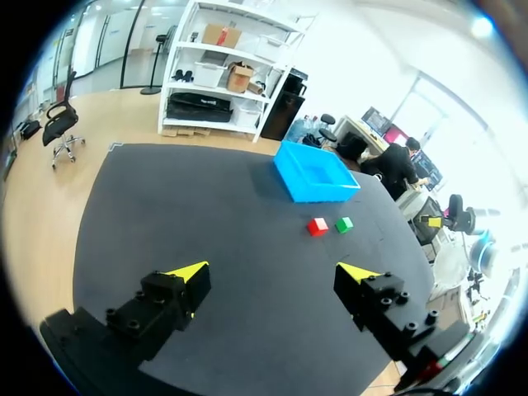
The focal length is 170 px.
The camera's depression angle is 42°.
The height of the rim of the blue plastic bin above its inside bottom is 2.6 inches.
